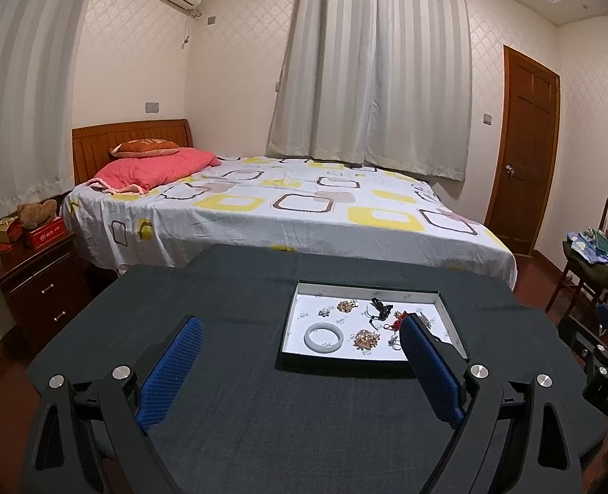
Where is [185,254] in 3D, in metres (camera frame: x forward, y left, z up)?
(0.883, 0.427, -0.026)

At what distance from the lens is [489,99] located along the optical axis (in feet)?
5.250

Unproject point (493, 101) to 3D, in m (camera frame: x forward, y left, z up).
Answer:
(1.602, -1.683, 1.289)

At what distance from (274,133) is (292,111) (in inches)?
9.79

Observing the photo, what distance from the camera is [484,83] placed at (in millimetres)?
1548

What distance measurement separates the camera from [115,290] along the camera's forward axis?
0.509 meters

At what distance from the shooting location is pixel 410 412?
30.8cm

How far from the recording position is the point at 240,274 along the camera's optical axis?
63.5cm

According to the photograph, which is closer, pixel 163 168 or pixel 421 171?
pixel 163 168

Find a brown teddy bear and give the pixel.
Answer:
[36,214]

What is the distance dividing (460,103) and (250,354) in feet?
7.550

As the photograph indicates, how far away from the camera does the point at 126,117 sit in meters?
1.404

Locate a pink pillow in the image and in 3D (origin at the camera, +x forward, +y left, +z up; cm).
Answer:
[154, 174], at (116.7, 77.6, 37.8)

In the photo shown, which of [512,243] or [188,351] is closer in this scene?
[188,351]

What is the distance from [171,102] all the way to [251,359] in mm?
2336

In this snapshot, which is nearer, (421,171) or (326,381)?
(326,381)

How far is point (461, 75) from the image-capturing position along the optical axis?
1533 mm

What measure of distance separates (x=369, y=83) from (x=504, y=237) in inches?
77.53

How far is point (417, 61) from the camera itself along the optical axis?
1.558 m
